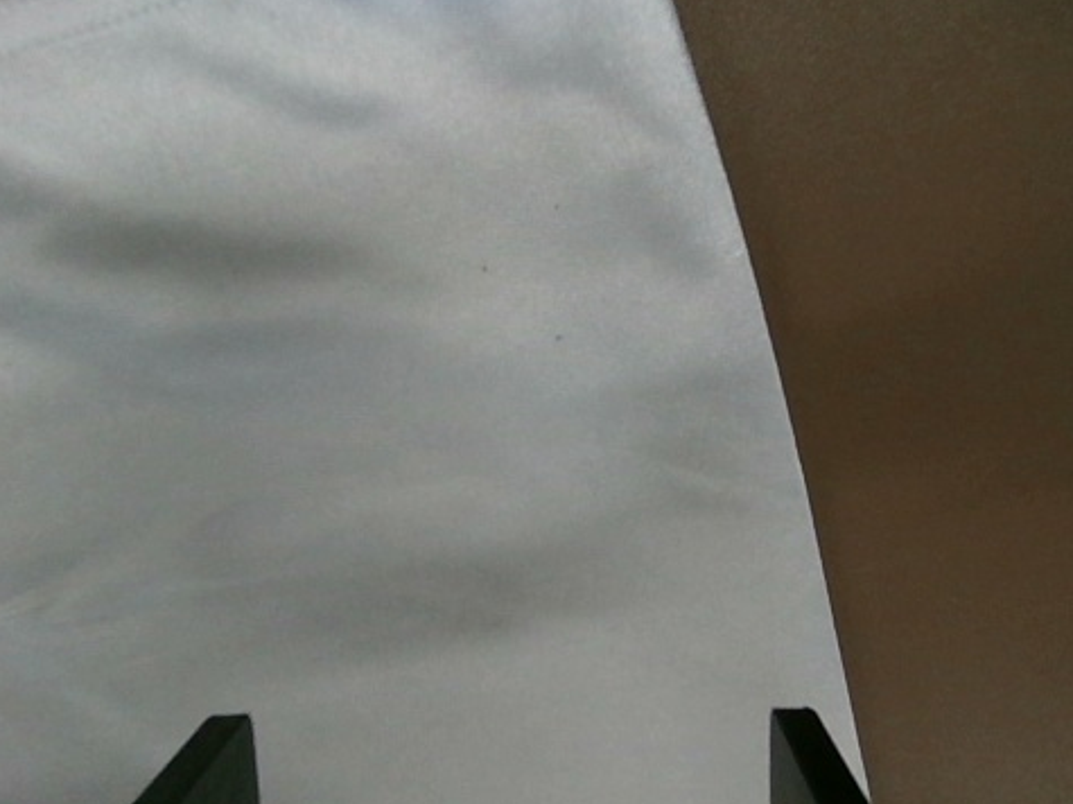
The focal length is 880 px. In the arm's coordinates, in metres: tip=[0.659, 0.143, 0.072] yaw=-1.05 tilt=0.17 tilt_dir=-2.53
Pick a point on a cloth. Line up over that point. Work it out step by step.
Cloth: pixel (310, 369)
Spot straight below the gripper: (526, 548)
Gap right in the picture ≈ -0.052 m
Gap up in the picture ≈ 0.052 m
Picture right, in the arm's axes = (cos(yaw), sin(yaw)) = (cos(-1.05), sin(-1.05)) = (0.498, -0.867)
Picture up, in the arm's axes = (-sin(yaw), cos(yaw)) = (0.867, 0.498)
Move = gap right · picture right + gap up · picture up = -0.052 · (0.498, -0.867) + 0.052 · (0.867, 0.498) = (0.019, 0.071) m
Goal = tip + move = (0.659, 0.143) + (0.019, 0.071) = (0.678, 0.214) m
Distance to move = √(0.019² + 0.071²) = 0.073 m
Lined up already (within 0.02 m)? 0.073 ≥ 0.02, so no
